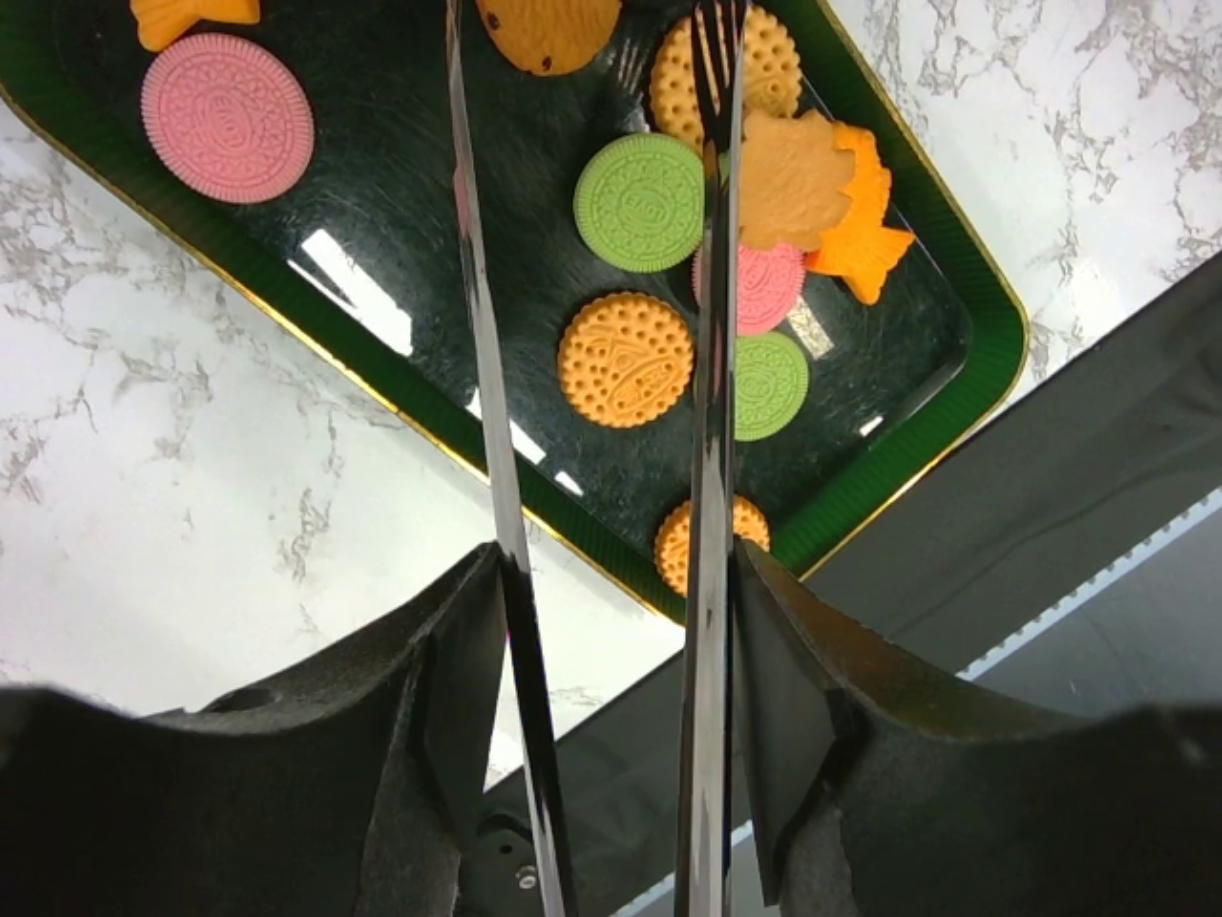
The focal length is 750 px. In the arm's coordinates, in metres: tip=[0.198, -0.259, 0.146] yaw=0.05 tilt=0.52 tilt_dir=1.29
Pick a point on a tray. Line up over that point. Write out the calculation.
Tray: pixel (346, 258)
Going straight down, the gripper lands at: (550, 374)
Error right in the image ≈ -0.064 m
Error up in the image ≈ 0.043 m
Image right, in the arm's axes = (cos(yaw), sin(yaw)) = (cos(0.05), sin(0.05)) = (0.999, 0.050)
Image up, in the arm's axes = (-sin(yaw), cos(yaw)) = (-0.050, 0.999)
Move = error right × image right + error up × image up = -0.064 × (0.999, 0.050) + 0.043 × (-0.050, 0.999) = (-0.066, 0.040) m
New position = tip + move = (0.198, -0.259) + (-0.066, 0.040) = (0.132, -0.219) m
Length of the move = √((-0.066)² + 0.040²) = 0.077 m
Lined up before moving (within 0.02 m)? 0.077 ≥ 0.02, so no
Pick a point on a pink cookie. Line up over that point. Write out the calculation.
Pink cookie: pixel (226, 109)
Going straight down, the gripper lands at: (550, 374)
Error right in the image ≈ -0.089 m
Error up in the image ≈ 0.088 m
Image right, in the arm's axes = (cos(yaw), sin(yaw)) = (cos(0.05), sin(0.05)) = (0.999, 0.050)
Image up, in the arm's axes = (-sin(yaw), cos(yaw)) = (-0.050, 0.999)
Move = error right × image right + error up × image up = -0.089 × (0.999, 0.050) + 0.088 × (-0.050, 0.999) = (-0.093, 0.083) m
New position = tip + move = (0.198, -0.259) + (-0.093, 0.083) = (0.105, -0.176) m
Length of the move = √((-0.093)² + 0.083²) = 0.125 m
Lined up before moving (within 0.02 m)? 0.125 ≥ 0.02, so no
